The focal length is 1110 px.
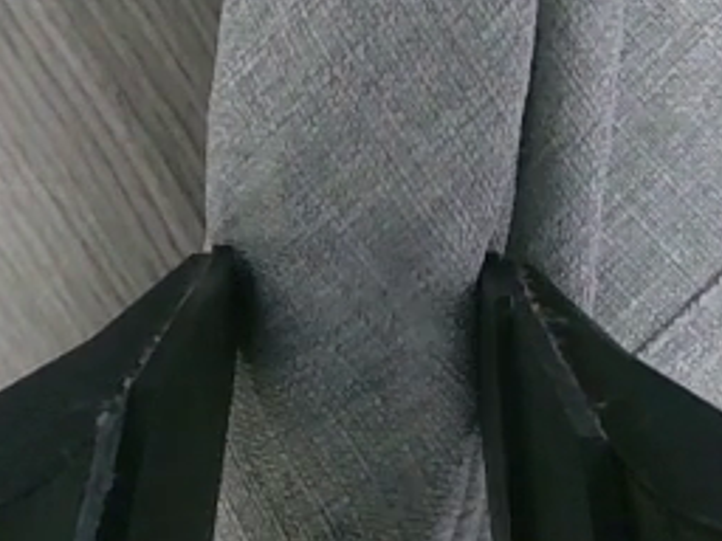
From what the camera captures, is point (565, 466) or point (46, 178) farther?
point (46, 178)

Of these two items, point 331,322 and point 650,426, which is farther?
point 331,322

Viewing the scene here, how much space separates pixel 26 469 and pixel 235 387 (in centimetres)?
6.4

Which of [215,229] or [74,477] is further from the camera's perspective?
[215,229]

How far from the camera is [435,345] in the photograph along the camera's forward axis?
14.4 centimetres

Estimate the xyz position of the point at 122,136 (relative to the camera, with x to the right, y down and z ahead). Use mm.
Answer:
(-32, -18, 149)

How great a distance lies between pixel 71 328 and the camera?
15.4 cm

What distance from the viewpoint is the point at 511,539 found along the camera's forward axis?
129mm

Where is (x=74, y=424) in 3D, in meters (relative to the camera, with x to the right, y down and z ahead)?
(-0.023, 0.012, 0.090)

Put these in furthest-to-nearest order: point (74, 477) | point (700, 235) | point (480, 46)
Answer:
1. point (700, 235)
2. point (480, 46)
3. point (74, 477)

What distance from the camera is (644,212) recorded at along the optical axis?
0.158m

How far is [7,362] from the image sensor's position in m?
0.154

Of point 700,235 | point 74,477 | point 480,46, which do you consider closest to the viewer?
point 74,477

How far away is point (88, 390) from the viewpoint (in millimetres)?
98

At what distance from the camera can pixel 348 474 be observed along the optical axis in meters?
0.147

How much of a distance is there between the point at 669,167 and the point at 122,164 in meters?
0.077

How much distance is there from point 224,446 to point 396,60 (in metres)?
0.052

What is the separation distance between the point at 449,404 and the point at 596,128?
42mm

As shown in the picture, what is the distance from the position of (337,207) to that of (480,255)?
0.020m

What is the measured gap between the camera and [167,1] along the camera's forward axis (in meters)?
0.145

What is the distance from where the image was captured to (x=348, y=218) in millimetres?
140

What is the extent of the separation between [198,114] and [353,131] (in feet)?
0.081

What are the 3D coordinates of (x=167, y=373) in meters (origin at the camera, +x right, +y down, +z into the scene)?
(-0.018, 0.009, 0.104)
